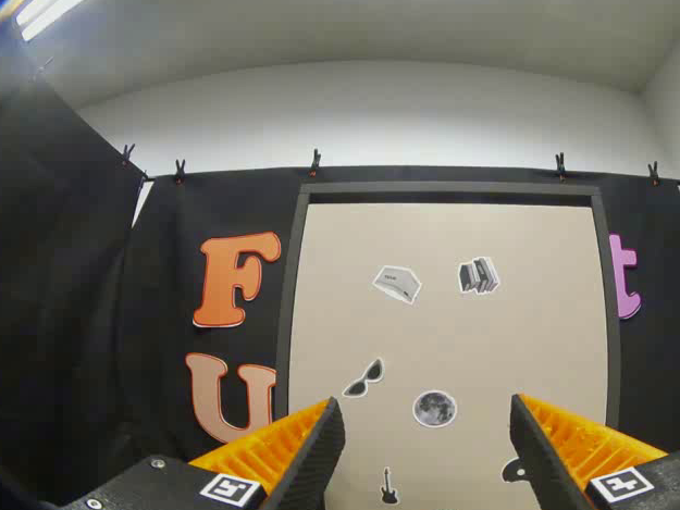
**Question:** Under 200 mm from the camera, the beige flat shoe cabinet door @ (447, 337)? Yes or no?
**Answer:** no

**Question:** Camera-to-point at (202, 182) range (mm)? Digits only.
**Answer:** 1348

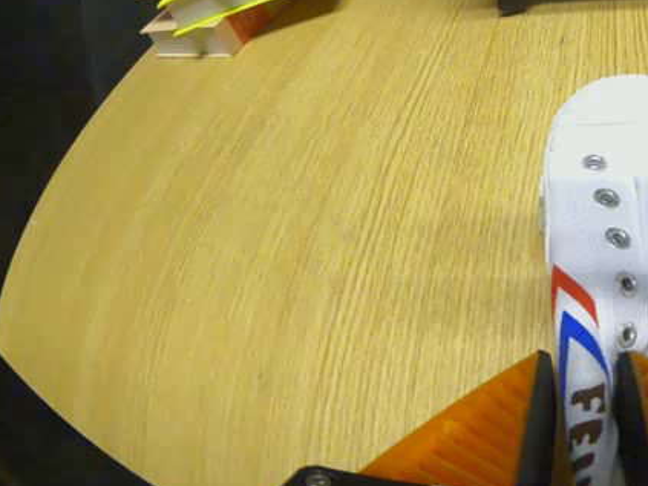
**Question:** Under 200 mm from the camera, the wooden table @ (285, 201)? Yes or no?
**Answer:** no

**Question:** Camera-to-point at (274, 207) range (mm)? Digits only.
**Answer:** 286

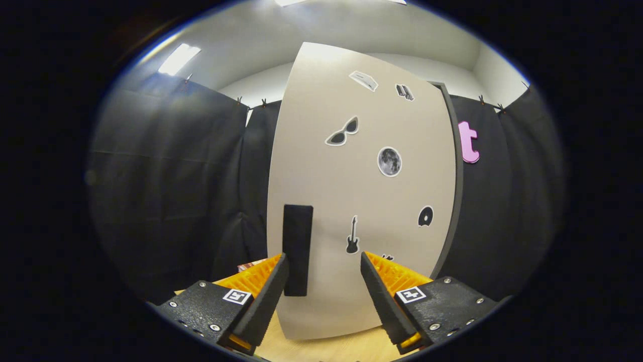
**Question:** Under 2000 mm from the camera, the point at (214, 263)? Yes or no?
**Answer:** yes

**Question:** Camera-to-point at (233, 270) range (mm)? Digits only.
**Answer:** 881

